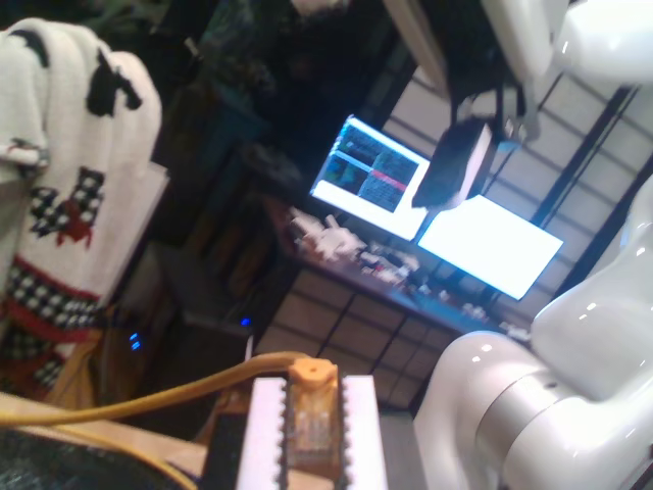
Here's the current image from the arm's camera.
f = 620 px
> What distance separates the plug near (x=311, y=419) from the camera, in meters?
about 0.124 meters
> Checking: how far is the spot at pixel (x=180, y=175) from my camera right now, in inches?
about 98.9 inches
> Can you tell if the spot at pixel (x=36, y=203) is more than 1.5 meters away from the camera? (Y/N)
N
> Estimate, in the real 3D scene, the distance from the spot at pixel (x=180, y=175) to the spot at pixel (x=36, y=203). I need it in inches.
about 61.3 inches
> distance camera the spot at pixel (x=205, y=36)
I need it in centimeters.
about 246.5 centimeters
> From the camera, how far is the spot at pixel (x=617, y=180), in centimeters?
about 269.8 centimeters
